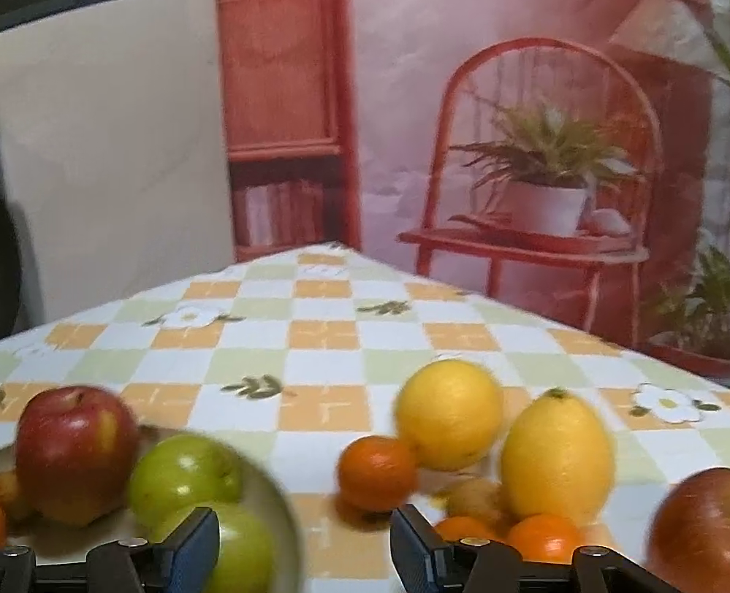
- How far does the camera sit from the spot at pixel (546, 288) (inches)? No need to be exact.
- 36 in
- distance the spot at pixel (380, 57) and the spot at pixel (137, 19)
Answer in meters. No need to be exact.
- 0.61 m
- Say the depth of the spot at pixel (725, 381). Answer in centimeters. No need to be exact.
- 97 cm
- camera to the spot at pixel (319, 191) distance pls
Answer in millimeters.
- 852 mm
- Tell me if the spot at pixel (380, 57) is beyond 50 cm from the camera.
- yes
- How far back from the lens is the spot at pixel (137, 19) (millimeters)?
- 1014 mm
